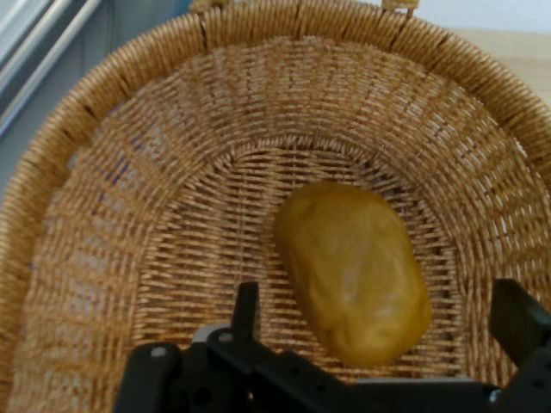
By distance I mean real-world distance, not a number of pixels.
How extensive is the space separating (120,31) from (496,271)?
39.9 centimetres

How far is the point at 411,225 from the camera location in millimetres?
292

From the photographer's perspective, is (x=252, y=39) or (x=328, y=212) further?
(x=252, y=39)

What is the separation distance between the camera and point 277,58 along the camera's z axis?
0.926 feet

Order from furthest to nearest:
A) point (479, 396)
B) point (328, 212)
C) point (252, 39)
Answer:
point (252, 39)
point (328, 212)
point (479, 396)

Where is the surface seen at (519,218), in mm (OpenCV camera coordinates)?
(121, 6, 262)

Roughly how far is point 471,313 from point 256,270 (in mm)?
115

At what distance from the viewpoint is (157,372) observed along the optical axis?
11.4 cm

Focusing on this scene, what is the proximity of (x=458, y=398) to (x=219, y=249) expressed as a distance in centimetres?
19.3

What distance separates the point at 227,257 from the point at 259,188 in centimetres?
4.4

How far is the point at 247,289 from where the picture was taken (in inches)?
6.21

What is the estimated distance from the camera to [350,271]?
0.23 m

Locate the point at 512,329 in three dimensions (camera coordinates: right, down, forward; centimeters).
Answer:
(7.0, 3.7, 15.6)

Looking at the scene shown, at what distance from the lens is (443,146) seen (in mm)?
286

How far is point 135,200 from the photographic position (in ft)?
0.93

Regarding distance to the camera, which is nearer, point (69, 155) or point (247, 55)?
point (69, 155)

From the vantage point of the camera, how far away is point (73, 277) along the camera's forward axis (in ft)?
0.85

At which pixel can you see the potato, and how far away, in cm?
(353, 271), 22.9 cm
